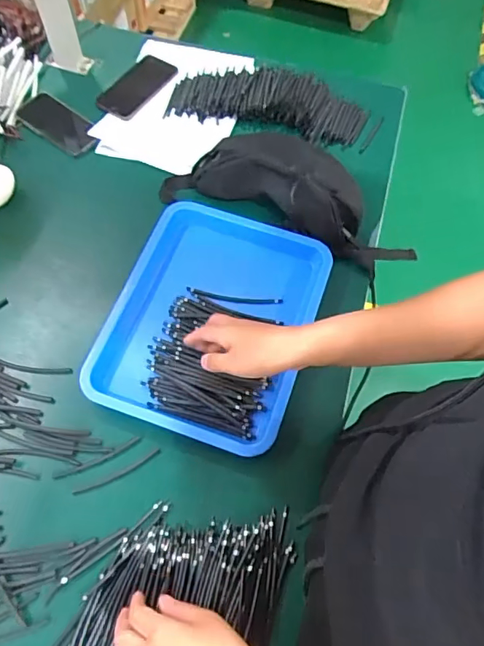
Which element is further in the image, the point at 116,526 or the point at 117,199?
the point at 117,199

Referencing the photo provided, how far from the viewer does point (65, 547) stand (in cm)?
57.0

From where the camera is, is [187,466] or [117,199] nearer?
[187,466]

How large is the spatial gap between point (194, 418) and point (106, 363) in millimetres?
146

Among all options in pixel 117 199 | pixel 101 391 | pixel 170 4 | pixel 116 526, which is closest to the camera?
pixel 116 526

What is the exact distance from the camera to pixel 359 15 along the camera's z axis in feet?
6.742

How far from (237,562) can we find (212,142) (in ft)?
2.141

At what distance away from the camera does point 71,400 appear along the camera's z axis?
0.651m

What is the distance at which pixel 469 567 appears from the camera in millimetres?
254

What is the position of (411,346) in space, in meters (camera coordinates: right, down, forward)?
(0.154, 0.022, 0.446)

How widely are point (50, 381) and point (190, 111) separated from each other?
52.3 cm

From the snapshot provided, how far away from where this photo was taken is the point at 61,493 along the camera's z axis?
1.957ft

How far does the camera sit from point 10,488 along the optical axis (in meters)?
0.599

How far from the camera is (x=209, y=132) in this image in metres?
0.857

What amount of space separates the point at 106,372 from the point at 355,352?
354 mm

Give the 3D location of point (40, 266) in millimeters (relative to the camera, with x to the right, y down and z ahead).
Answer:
(-307, -86, 748)

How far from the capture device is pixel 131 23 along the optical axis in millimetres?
1770

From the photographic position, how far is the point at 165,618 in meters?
0.429

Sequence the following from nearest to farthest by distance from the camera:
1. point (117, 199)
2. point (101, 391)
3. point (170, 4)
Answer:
point (101, 391)
point (117, 199)
point (170, 4)

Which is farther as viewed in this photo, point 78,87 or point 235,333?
point 78,87

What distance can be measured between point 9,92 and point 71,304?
0.445m

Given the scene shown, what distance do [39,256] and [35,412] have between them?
0.258 meters

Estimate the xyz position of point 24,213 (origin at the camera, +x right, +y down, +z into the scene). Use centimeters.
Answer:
(-35.4, -17.7, 79.7)
